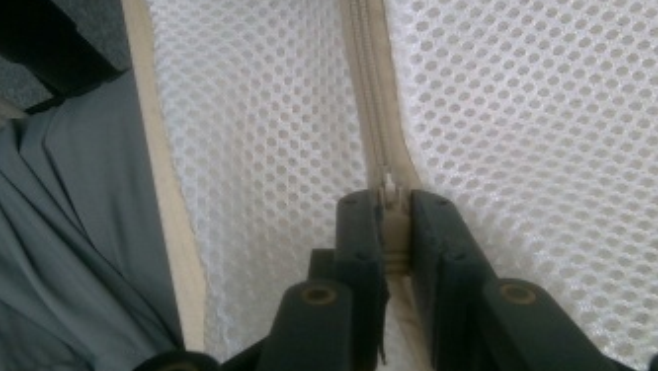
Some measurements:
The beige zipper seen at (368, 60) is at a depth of 12 cm.
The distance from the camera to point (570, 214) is 12 cm.
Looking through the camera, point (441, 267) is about 7 cm away.
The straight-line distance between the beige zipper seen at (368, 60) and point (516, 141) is 5 cm.
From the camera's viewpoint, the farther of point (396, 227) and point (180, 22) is point (180, 22).
